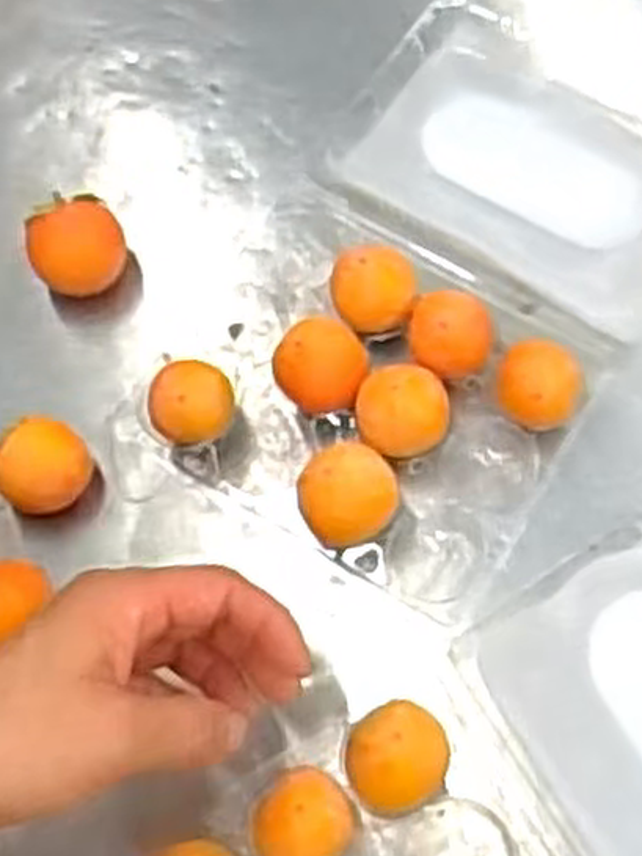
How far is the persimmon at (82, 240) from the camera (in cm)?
57.6
